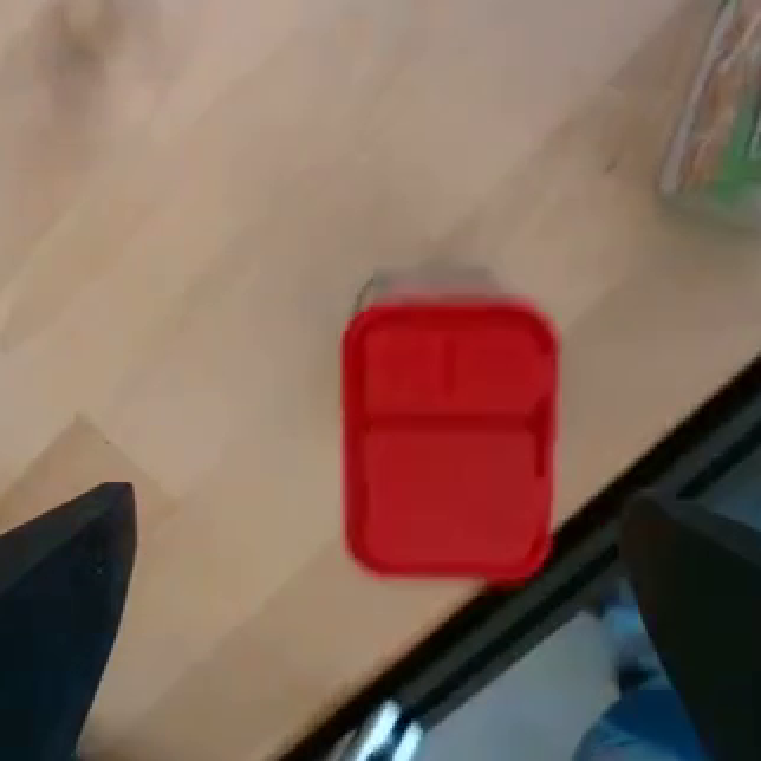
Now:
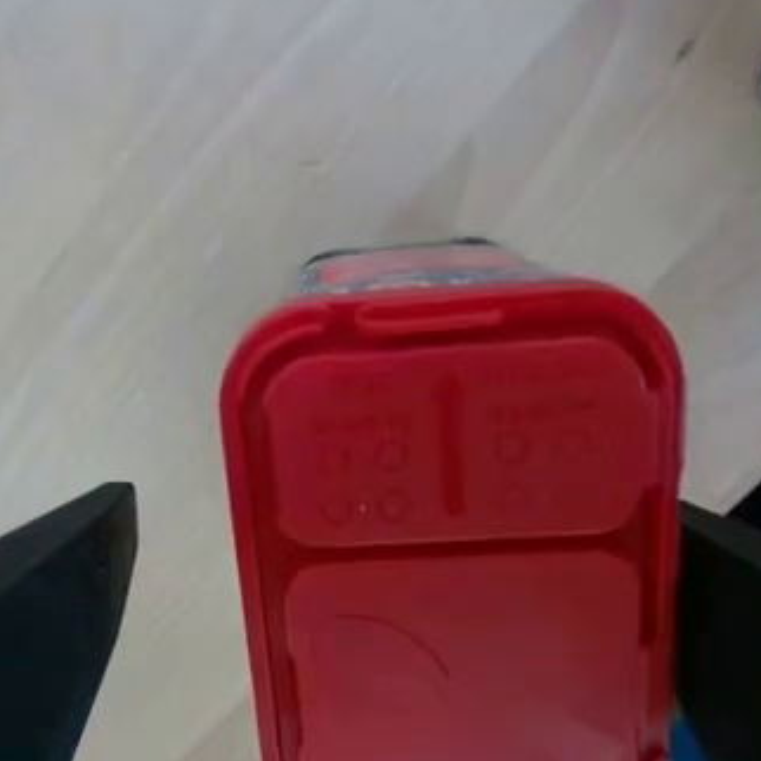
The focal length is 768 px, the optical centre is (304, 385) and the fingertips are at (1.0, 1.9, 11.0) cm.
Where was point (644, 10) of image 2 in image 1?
[586, 141]
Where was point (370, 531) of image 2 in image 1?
[409, 407]
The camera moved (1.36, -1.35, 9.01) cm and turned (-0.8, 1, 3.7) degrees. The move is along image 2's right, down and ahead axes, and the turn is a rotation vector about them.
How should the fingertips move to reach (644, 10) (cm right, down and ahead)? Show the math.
Same point in image 1: (586, 141)
Lens distortion: small
With the camera's turn undone = (586, 141) rotated by (0.8, -1, -3.7) degrees = (556, 113)
Disparity in y = 113 - 10 = 103 px
Pixels from centre = 113 - 385 = -272 px
Depth = (focal length * move down - pixels from centre * move ahead) / disparity = (768 * (-1.35) - (-272) * 9.01) / 103 = (-1036.8 - (-2450.72)) / 103 = 1413.92 / 103 = 13.7 cm
Right of the camera = (x - centre x) * depth / focal length = (644 - 304) * 13.7 / 768 = 6.1 cm
Down from the camera = (y - centre y) * depth / focal length = (10 - 385) * 13.7 / 768 = -6.7 cm
From the fingertips = (right, down, depth) - fingertips = (6.1, -6.7, 13.7) - (1.0, 1.9, 11.0) = (5.1, -8.6, 2.7) cm
Is that point where the fingertips would close? no
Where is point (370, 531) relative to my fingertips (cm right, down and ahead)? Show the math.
Same point in image 1: (409, 407)
Lens distortion: small
With the camera's turn undone = (409, 407) rotated by (0.8, -1, -3.7) degrees = (396, 390)
Disparity in y = 390 - 531 = -141 px
Pixels from centre = 390 - 385 = 5 px
Depth = (focal length * move down - pixels from centre * move ahead) / disparity = (768 * (-1.35) - 5 * 9.01) / (-141) = (-1036.8 - 45.05) / (-141) = -1081.85 / (-141) = 7.7 cm
Right of the camera = (x - centre x) * depth / focal length = (370 - 304) * 7.7 / 768 = 0.7 cm
Down from the camera = (y - centre y) * depth / focal length = (531 - 385) * 7.7 / 768 = 1.5 cm
From the fingertips = (right, down, depth) - fingertips = (0.7, 1.5, 7.7) - (1.0, 1.9, 11.0) = (-0.3, -0.4, -3.3) cm
Is that point where the fingertips would close? maybe
